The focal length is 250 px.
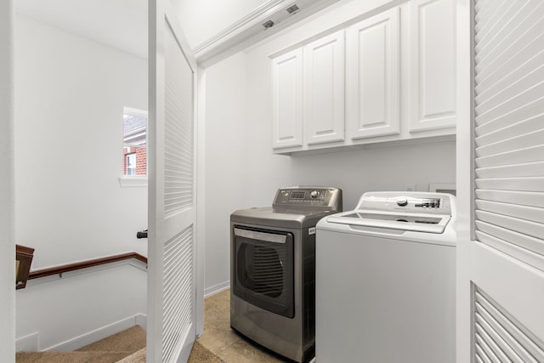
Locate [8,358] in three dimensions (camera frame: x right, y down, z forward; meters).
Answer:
(-0.43, 0.29, 0.41)

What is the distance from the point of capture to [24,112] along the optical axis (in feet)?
6.98

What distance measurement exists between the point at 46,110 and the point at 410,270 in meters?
3.04

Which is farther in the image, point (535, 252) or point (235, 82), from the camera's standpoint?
point (235, 82)

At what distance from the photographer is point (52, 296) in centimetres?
230

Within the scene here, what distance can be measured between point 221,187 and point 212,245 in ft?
1.97

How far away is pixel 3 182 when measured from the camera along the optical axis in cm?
41

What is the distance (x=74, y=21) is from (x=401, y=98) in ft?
9.24

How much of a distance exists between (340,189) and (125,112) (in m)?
2.54

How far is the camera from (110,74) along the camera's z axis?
2.67m

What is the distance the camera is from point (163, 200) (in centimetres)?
107

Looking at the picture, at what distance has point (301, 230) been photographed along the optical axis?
151cm

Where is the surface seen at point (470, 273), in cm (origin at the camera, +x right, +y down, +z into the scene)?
(54, 25, 68)

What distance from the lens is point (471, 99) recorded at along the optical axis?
68 cm

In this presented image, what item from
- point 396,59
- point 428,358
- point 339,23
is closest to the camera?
point 428,358

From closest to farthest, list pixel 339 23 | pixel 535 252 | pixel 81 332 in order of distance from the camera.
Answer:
pixel 535 252 < pixel 339 23 < pixel 81 332

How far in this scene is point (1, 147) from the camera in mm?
404

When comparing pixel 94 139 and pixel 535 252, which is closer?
pixel 535 252

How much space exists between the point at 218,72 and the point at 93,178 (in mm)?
1675

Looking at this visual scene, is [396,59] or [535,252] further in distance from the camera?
[396,59]

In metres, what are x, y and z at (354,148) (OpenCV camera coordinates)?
(0.69, -0.28, 2.10)

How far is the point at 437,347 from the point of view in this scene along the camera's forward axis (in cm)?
102

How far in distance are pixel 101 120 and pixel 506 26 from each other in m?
3.10
